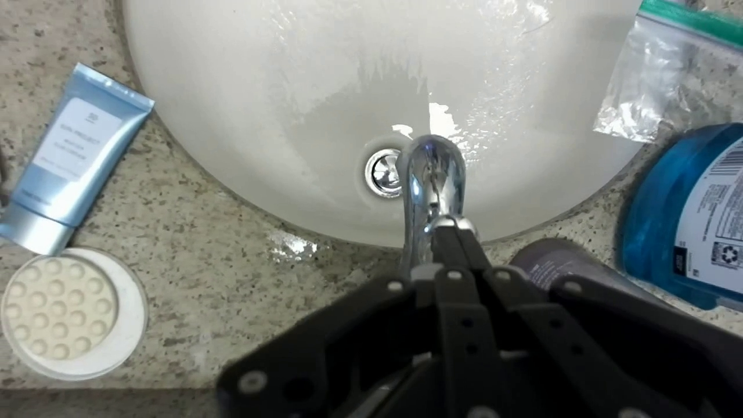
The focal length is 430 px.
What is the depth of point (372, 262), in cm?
30.7
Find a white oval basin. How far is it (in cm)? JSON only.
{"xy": [295, 85], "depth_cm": 30.2}
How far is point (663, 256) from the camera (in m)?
0.28
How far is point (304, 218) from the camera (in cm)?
30.5
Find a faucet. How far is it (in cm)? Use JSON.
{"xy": [429, 160], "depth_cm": 22.9}
